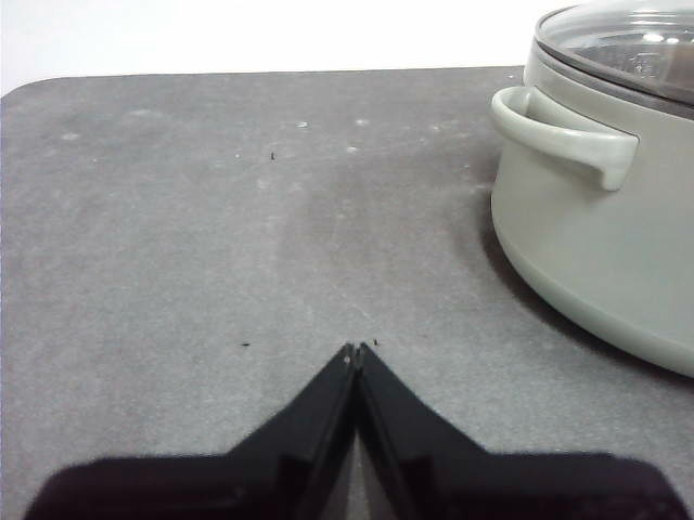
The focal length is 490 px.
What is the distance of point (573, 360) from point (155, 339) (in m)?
0.227

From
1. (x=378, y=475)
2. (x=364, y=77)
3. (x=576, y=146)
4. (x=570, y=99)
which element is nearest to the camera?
(x=378, y=475)

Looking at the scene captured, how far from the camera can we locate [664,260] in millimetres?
210

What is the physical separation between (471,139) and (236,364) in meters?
0.348

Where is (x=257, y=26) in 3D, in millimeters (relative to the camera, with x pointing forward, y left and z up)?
(665, 131, 315)

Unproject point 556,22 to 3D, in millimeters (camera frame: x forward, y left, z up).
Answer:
(295, -120, 143)

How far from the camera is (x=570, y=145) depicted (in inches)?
7.97

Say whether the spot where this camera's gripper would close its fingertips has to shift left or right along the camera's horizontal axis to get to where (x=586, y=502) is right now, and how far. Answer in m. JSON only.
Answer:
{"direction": "right", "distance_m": 0.024}

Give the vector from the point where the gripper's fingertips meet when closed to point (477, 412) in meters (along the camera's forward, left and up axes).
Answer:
(0.104, -0.059, -0.046)

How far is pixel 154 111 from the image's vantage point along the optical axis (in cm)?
56.9

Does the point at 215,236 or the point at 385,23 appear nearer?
the point at 215,236

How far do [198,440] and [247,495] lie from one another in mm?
191

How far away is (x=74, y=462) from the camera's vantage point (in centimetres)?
21.6

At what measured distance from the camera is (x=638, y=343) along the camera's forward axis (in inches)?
9.27

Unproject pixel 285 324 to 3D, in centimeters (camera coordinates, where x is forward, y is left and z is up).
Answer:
(28.5, 4.0, -3.7)

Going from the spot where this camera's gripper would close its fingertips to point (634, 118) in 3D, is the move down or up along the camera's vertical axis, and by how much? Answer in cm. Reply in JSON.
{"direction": "up", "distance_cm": 8.5}

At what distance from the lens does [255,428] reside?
0.230 metres

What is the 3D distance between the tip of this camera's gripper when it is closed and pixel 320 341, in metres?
0.143

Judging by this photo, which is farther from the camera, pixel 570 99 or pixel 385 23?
pixel 385 23

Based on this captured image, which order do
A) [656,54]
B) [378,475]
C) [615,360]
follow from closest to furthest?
[378,475], [615,360], [656,54]

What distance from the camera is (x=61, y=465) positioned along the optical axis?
0.705 feet

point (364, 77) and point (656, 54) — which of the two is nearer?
point (656, 54)

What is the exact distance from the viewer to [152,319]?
0.944 feet

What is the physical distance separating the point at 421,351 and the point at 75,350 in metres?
0.188

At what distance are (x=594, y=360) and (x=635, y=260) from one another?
6.9 centimetres

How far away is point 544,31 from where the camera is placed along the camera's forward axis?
27.9 cm

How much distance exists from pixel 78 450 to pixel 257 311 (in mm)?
112
